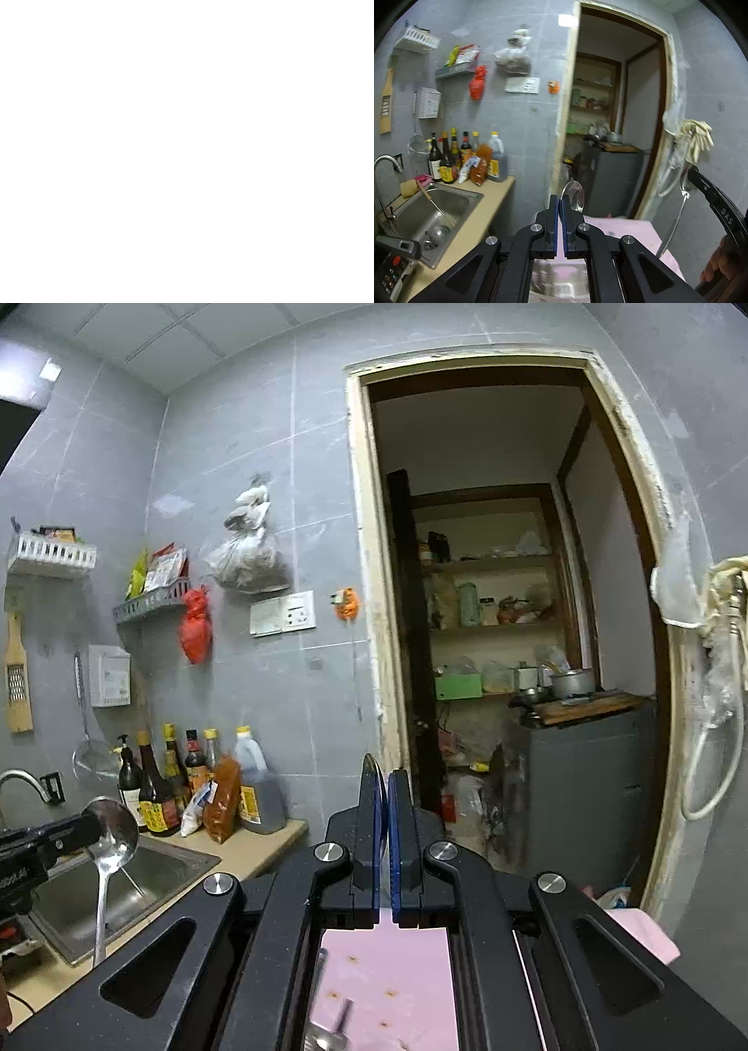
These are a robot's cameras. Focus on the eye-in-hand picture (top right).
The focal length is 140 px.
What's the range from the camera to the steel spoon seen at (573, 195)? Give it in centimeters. I'd say 15.3 cm.
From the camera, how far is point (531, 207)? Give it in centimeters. That's 85.4 cm.
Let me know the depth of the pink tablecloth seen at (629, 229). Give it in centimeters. That's 45.8 cm.
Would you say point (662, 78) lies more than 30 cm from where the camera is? yes
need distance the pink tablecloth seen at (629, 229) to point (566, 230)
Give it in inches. Estimated: 20.2 in.
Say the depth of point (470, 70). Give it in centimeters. It's about 52.0 cm away.
